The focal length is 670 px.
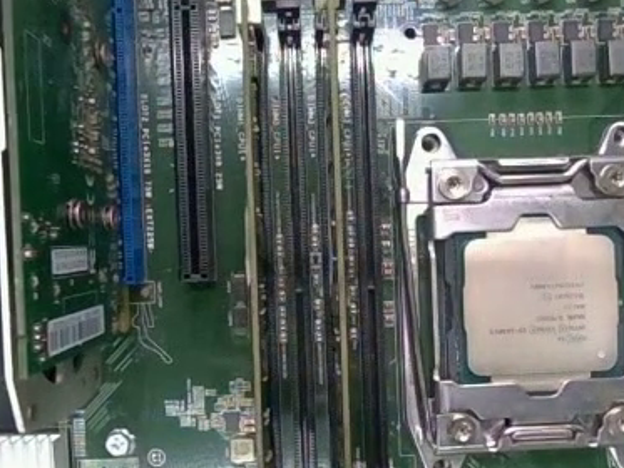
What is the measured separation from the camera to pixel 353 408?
0.187 m

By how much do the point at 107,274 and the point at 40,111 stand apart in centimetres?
5.0

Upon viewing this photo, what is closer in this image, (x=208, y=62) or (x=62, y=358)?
(x=62, y=358)

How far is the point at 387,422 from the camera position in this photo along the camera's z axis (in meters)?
0.188

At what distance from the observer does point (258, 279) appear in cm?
18.0

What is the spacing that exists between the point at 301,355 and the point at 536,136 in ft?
0.303

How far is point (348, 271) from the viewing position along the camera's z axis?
19.0 cm

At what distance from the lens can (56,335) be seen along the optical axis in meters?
0.134

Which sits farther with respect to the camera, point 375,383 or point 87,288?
point 375,383

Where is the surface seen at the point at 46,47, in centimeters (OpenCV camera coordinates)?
(-5.4, -3.8, 13.6)

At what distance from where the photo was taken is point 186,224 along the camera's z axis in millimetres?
185

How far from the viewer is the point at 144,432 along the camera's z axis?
190mm

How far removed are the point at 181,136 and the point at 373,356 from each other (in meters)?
0.082

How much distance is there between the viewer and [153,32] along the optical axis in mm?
193

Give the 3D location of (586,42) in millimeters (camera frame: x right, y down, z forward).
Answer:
(77, -53, 184)

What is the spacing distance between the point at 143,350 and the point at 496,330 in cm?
10.0

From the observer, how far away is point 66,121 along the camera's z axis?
14.5 centimetres

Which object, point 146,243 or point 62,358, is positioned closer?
point 62,358

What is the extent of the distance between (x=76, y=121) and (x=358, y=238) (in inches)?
3.22

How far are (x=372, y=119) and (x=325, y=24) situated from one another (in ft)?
0.095

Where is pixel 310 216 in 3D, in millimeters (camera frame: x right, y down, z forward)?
(0, -5, 189)
